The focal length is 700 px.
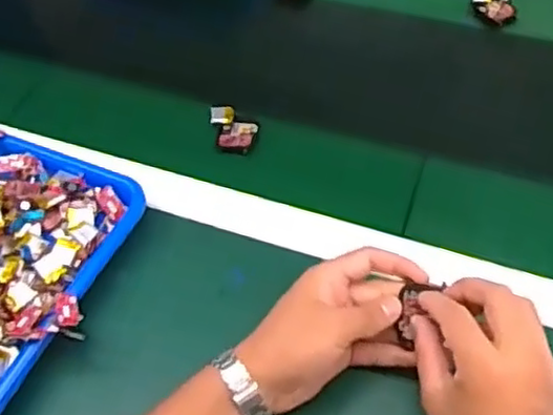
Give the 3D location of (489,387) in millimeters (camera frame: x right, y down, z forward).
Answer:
(118, 97, 398)

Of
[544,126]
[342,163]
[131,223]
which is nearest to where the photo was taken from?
[131,223]

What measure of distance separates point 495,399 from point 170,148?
15.25 inches

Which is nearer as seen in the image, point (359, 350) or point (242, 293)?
point (359, 350)

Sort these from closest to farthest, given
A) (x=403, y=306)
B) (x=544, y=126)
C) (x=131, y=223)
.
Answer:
(x=403, y=306), (x=131, y=223), (x=544, y=126)

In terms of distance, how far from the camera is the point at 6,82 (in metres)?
0.712

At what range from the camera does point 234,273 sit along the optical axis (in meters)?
0.602

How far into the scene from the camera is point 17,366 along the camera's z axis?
0.500 metres

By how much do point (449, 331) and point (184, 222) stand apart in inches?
9.53

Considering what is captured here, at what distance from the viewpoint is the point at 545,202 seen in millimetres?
593

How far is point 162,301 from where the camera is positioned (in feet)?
1.896

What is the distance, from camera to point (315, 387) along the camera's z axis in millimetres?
481

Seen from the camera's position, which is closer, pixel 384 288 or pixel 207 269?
pixel 384 288

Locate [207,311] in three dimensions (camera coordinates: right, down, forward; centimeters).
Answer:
(-5.8, 8.5, 59.7)

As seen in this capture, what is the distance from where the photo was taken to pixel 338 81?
2.646 ft

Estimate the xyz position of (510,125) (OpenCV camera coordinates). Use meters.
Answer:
(0.275, -0.098, 0.814)

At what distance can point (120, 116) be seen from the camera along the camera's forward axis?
69.1 cm

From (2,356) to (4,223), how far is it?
11.9cm

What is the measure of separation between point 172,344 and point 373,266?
7.64 inches

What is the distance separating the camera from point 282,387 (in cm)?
46.1

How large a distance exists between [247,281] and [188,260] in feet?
0.185

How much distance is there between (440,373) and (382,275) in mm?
85
